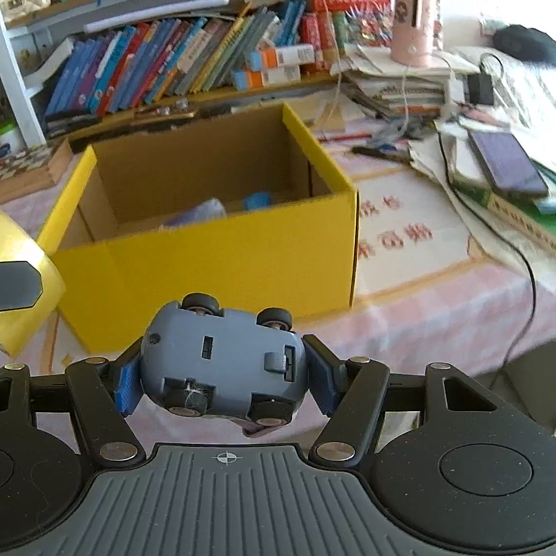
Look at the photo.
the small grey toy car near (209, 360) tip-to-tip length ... 50 mm
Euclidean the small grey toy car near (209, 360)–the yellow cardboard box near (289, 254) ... 168 mm
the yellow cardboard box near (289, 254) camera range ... 262 mm
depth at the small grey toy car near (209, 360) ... 104 mm
